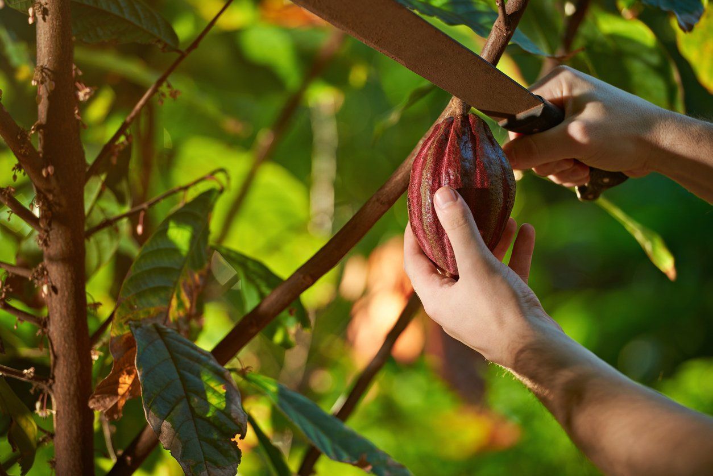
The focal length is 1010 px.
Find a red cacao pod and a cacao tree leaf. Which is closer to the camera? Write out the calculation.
Red cacao pod: at (465, 174), depth ≈ 75.9 cm
Cacao tree leaf: at (157, 293), depth ≈ 88.3 cm
Depths: 75.9 < 88.3
Closer to the camera: red cacao pod
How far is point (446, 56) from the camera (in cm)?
75.2
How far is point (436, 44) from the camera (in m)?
0.744
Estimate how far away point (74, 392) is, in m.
0.817
